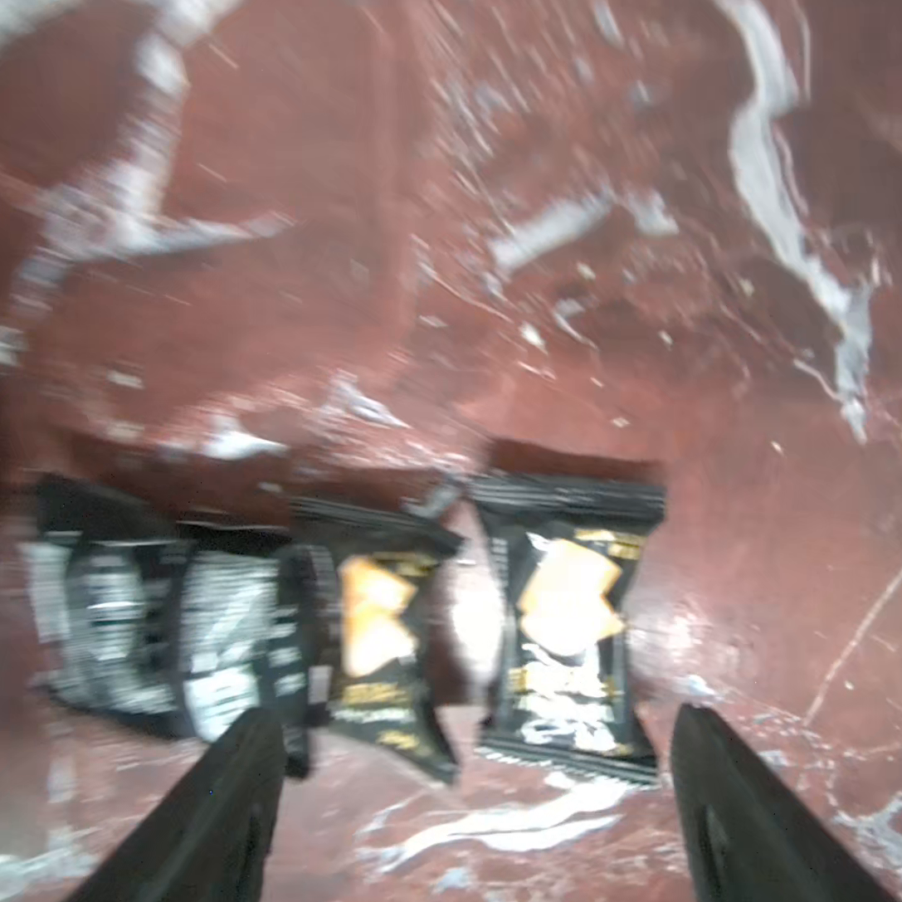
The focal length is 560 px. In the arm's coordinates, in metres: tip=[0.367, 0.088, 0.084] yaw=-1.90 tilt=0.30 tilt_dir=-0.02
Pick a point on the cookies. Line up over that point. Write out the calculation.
Cookies: pixel (568, 617)
Spot straight below the gripper: (499, 566)
Offset right in the image ≈ 0.020 m
Offset up in the image ≈ -0.012 m
Image right, in the arm's axes = (cos(yaw), sin(yaw)) = (cos(-1.90), sin(-1.90)) = (-0.323, -0.946)
Image up, in the arm's axes = (-sin(yaw), cos(yaw)) = (0.946, -0.323)
Move = offset right · image right + offset up · image up = 0.020 · (-0.323, -0.946) + (-0.012) · (0.946, -0.323) = (-0.018, -0.015) m
Target = tip + move = (0.367, 0.088) + (-0.018, -0.015) = (0.349, 0.073) m
Distance to move = √((-0.018)² + (-0.015)²) = 0.023 m
Lined up to begin with (within 0.02 m)? 0.023 ≥ 0.02, so no
